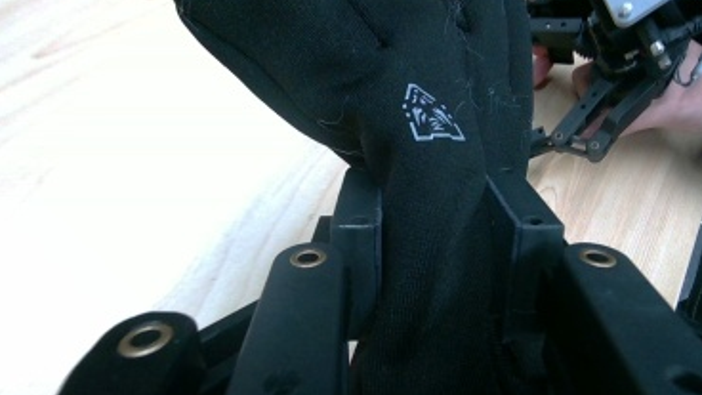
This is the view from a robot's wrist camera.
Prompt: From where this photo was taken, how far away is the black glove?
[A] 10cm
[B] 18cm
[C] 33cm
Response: A

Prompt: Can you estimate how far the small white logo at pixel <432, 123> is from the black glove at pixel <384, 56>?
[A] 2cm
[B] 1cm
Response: A

